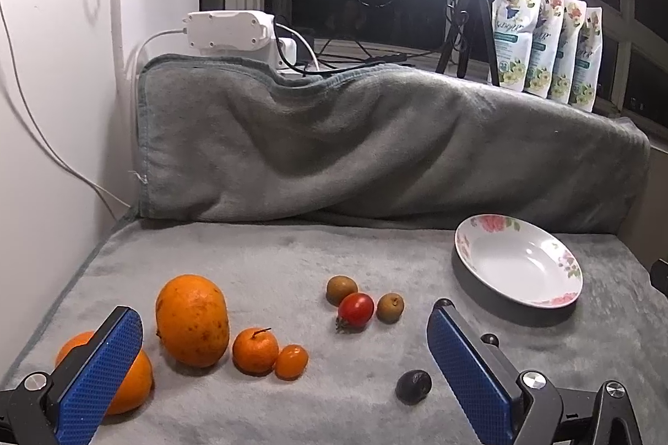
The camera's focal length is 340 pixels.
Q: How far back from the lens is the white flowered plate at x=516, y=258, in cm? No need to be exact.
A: Looks like 36 cm.
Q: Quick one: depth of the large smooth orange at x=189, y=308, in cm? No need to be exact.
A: The depth is 23 cm.
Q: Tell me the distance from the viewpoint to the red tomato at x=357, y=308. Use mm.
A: Somewhere near 282 mm.
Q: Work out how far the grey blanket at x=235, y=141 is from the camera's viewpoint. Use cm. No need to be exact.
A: Roughly 41 cm from the viewpoint.
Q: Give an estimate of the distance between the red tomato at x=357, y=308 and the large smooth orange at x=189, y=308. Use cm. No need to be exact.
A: About 14 cm, straight-line.
